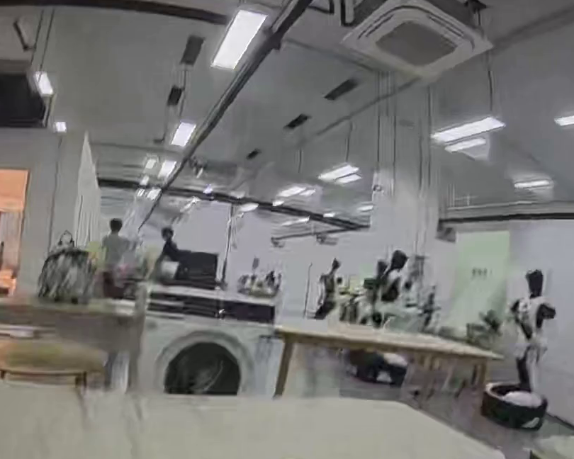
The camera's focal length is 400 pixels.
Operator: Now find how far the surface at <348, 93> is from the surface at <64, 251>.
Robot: Roughly 27.2 ft in a straight line.
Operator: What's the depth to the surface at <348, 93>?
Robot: Maybe 29.4 ft.
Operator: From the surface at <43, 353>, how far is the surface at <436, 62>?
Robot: I'd say 13.7 ft.
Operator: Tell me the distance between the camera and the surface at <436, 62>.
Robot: It's roughly 12.6 ft from the lens.
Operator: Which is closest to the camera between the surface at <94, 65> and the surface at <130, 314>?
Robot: The closer one is the surface at <130, 314>.
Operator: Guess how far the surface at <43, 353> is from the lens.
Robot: 5.6 ft or so.
